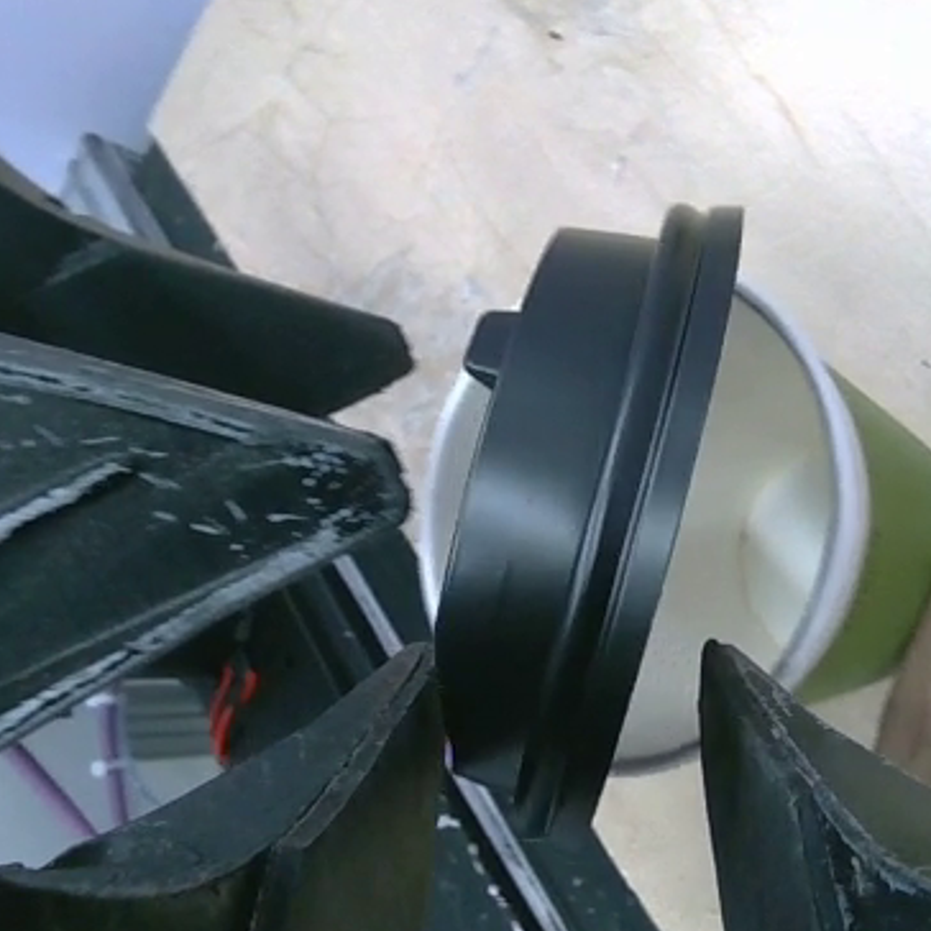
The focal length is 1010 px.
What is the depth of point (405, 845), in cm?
11.8
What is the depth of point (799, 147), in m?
0.276
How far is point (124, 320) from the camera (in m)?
0.209
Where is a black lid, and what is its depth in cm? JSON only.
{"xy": [599, 374], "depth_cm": 12.5}
